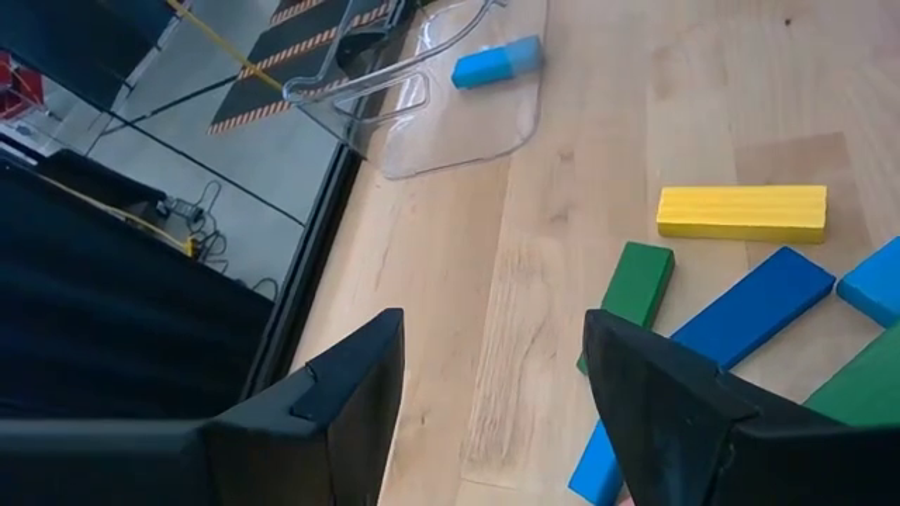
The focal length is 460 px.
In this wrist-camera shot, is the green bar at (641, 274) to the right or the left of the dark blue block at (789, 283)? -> left
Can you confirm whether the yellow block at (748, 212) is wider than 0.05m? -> No.
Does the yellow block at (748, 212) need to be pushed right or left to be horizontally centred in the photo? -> left
